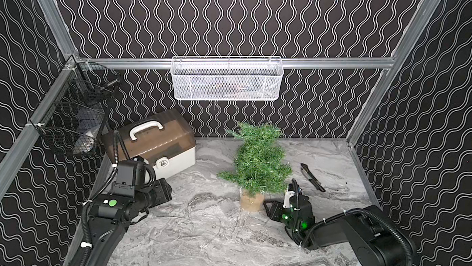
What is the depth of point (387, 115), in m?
1.01
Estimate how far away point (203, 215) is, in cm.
96.6
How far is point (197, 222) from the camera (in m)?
0.95
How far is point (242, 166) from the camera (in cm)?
79.6
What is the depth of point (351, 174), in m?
1.10
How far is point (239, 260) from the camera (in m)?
0.87
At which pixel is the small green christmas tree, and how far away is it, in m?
(260, 168), 0.761 m
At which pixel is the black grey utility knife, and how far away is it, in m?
(306, 172), 1.087 m
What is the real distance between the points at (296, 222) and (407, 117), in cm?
56.5
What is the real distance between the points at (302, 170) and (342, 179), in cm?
17.2
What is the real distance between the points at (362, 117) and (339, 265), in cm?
66.2
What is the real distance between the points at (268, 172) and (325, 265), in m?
0.38
